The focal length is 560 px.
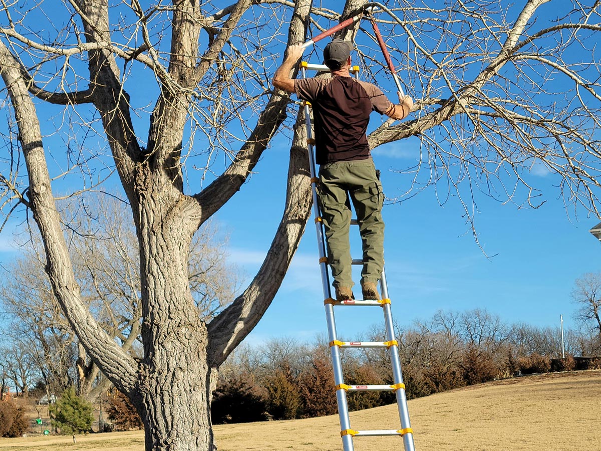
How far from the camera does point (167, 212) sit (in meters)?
5.50

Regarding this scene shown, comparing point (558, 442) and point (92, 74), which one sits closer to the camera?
point (92, 74)

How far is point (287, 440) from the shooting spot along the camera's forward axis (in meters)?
14.0

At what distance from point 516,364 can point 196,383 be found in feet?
80.9

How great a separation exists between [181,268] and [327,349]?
2727 centimetres

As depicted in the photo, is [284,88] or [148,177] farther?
[148,177]

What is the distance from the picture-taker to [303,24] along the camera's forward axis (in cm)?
599

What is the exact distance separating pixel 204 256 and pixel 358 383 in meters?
10.3

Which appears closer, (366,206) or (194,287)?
(366,206)

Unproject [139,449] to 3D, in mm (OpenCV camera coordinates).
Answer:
(-4018, 5593, 14094)

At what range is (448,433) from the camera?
1276cm

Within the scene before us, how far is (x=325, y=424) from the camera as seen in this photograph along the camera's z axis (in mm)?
17375

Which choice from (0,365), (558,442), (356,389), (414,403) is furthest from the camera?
(0,365)

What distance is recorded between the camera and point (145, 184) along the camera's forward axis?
5570mm

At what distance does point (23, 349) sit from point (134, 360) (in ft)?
95.3

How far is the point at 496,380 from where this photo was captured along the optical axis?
2475cm

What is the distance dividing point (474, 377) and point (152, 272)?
22718 millimetres

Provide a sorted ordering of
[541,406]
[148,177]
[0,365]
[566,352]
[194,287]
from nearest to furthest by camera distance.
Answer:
[148,177] < [541,406] < [194,287] < [0,365] < [566,352]

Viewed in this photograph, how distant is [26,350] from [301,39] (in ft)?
98.0

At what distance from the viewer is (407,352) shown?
2980cm

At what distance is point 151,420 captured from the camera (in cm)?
497

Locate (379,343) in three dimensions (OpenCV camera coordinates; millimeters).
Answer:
(601, 889, 4273)

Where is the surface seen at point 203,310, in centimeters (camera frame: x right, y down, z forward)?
(-469, 409, 2720)
